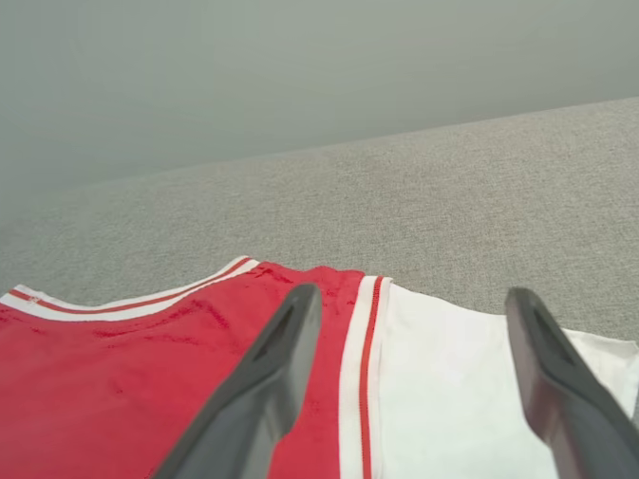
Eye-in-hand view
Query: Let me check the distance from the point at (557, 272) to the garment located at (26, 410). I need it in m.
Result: 0.28 m
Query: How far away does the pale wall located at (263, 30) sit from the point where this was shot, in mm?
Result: 580 mm
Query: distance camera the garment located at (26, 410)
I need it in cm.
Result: 25 cm
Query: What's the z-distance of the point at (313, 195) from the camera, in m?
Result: 0.35 m
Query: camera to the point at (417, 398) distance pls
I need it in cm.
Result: 19 cm
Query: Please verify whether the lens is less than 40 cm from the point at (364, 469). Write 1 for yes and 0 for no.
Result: 1
